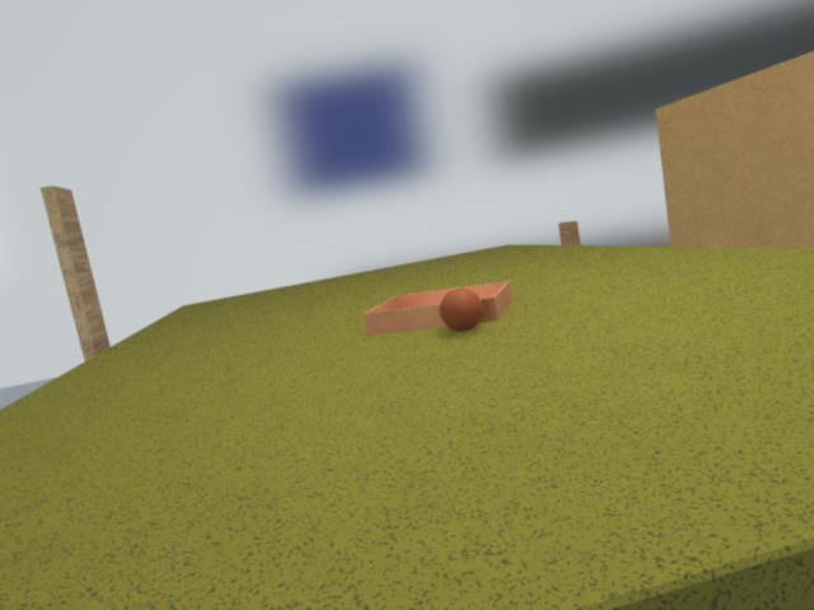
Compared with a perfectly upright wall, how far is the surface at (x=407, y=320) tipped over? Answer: 0 degrees
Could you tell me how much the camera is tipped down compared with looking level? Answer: 8 degrees
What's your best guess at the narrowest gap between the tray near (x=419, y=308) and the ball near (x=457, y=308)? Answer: 0.012 metres
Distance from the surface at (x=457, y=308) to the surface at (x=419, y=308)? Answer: 0.086 metres
